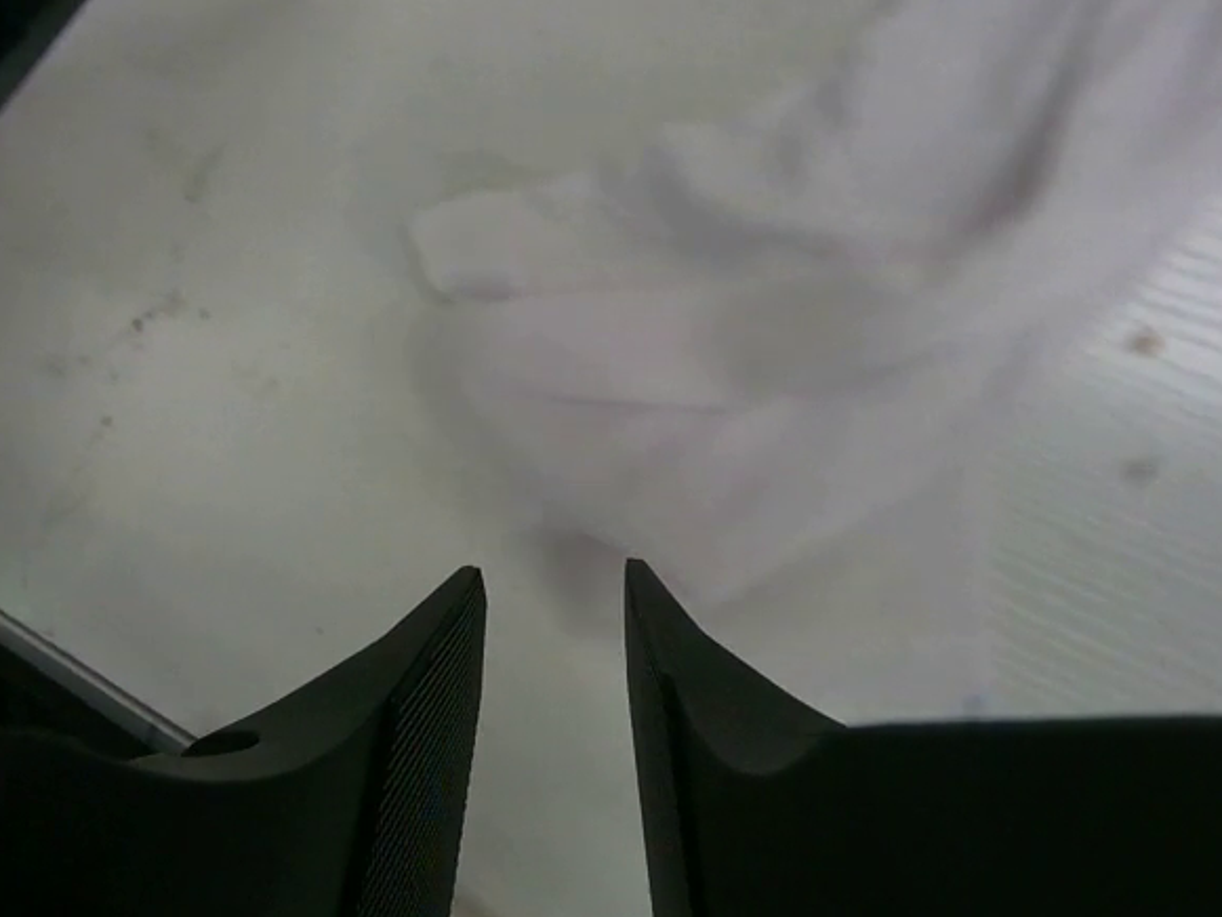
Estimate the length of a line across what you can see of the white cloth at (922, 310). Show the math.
True span ≈ 8.9 cm
Endpoints: (807, 86), (987, 436)
Span in pixels = √((987 − 807)² + (436 − 86)²) = 394 px
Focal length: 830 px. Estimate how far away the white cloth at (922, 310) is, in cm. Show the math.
Distance = focal length × true span ÷ span in pixels = 830 × 8.9 ÷ 394 = 18.7 cm
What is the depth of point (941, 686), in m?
0.189
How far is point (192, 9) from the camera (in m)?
0.240
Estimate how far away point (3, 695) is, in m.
0.273
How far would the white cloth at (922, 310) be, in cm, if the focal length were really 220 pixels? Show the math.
Distance = focal length × true span ÷ span in pixels = 220 × 8.9 ÷ 394 = 5.0 cm
